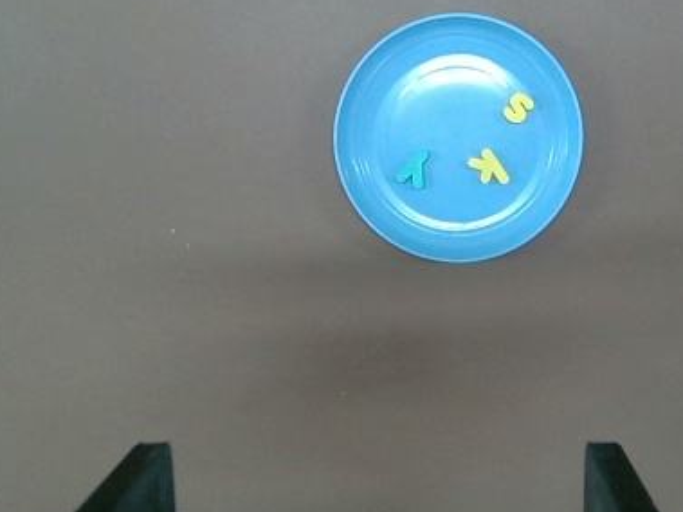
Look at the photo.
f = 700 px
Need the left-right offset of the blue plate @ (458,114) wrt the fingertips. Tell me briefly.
Around 36 mm right.
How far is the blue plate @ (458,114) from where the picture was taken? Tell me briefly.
About 568 mm.
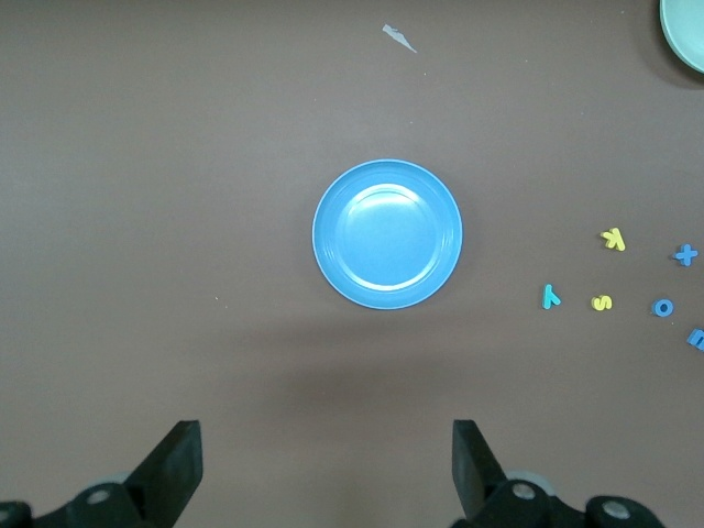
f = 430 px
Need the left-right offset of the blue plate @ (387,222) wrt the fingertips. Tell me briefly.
Around 53 mm right.
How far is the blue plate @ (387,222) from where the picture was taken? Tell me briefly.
About 577 mm.
